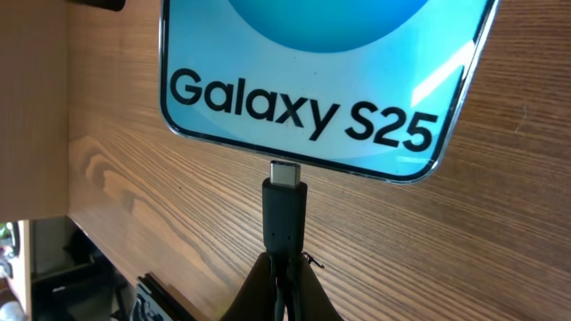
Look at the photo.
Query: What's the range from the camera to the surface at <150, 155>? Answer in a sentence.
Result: From where the picture was taken, the surface at <150, 155> is about 459 mm away.
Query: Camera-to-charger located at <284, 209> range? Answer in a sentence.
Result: The charger located at <284, 209> is at a depth of 84 mm.
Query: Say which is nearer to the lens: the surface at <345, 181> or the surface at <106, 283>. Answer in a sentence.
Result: In this photo, of the surface at <345, 181> and the surface at <106, 283>, the one closer to the camera is the surface at <345, 181>.
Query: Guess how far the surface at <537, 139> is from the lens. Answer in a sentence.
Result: From the viewpoint of this photo, the surface at <537, 139> is 176 mm away.
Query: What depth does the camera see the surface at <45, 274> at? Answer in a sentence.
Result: The camera sees the surface at <45, 274> at a depth of 1983 mm.
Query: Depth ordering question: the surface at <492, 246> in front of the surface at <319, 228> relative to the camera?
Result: yes
